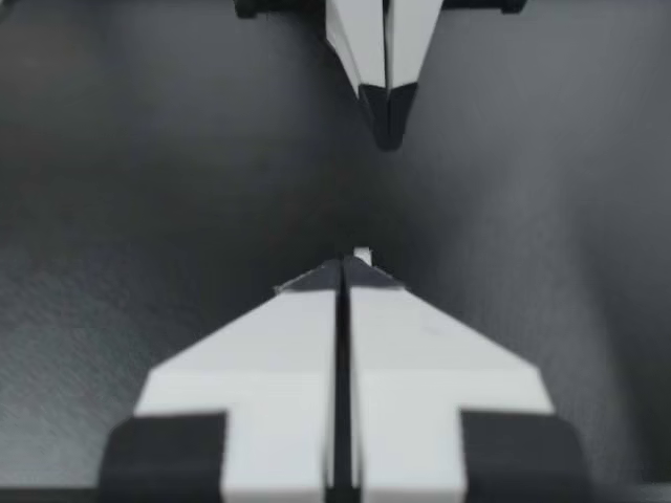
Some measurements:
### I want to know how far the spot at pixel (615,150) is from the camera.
Roughly 40.4 cm

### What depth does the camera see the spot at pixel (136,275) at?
Roughly 35.4 cm

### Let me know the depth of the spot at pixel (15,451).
Roughly 29.6 cm

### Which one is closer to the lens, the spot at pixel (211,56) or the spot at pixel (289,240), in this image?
The spot at pixel (289,240)

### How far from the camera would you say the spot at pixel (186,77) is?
Roughly 46.3 cm

